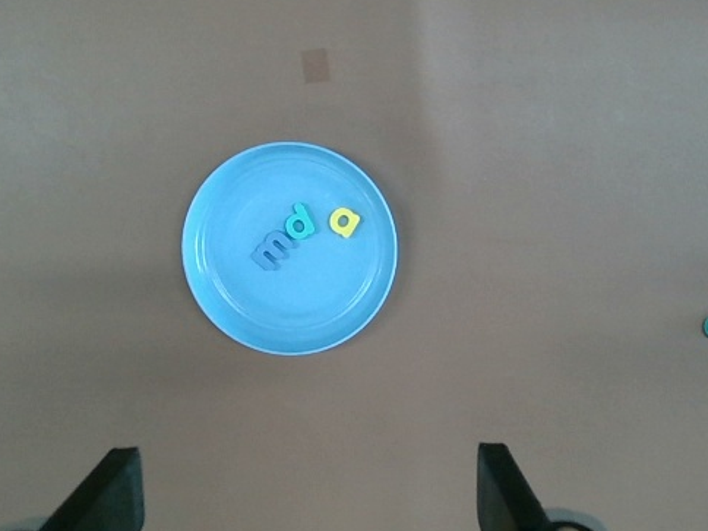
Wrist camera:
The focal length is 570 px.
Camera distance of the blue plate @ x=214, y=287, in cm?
around 54.0 centimetres
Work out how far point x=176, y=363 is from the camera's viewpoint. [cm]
around 56.4 centimetres
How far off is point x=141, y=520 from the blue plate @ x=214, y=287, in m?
around 0.395 metres
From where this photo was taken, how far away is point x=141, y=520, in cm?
around 15.5 centimetres
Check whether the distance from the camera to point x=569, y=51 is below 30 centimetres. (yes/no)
no
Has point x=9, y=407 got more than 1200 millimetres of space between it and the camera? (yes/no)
no
